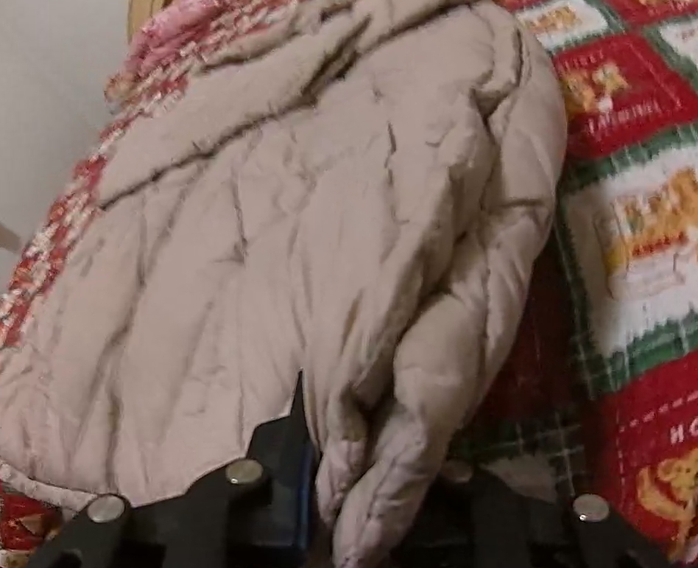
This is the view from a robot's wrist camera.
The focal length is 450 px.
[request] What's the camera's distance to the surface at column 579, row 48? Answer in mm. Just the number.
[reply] 213
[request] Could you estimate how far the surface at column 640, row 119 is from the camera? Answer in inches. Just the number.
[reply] 6
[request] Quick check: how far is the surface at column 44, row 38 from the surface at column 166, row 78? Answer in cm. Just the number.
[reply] 143
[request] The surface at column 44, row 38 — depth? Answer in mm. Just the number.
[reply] 1643
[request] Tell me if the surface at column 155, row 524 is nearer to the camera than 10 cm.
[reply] yes
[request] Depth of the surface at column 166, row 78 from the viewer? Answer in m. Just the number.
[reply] 1.02
